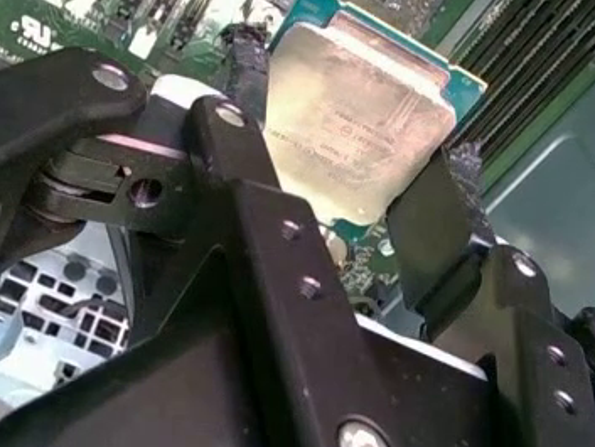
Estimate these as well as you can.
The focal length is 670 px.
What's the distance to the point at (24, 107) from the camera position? About 87 millimeters
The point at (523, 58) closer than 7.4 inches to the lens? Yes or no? No
